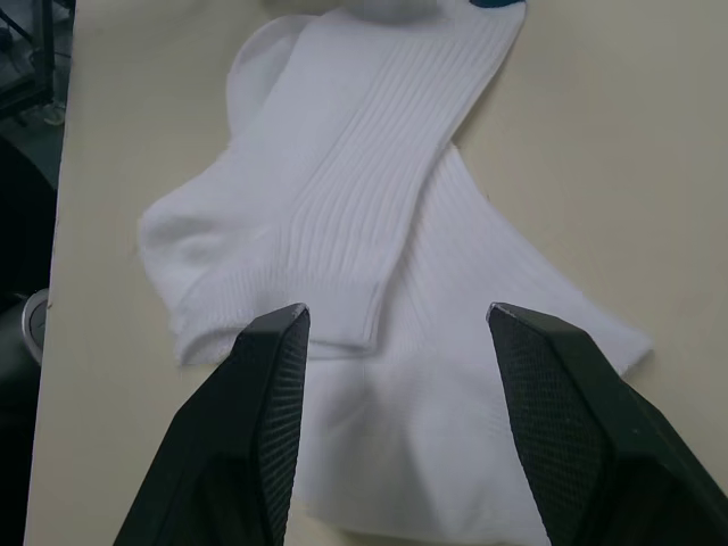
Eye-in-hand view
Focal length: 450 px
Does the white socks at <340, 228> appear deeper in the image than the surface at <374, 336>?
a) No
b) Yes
b
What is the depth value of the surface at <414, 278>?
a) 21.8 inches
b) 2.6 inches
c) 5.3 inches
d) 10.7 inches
c
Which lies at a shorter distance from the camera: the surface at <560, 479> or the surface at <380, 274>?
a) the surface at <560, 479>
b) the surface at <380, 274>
a
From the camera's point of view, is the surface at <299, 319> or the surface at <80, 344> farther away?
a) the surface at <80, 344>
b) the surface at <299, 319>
a
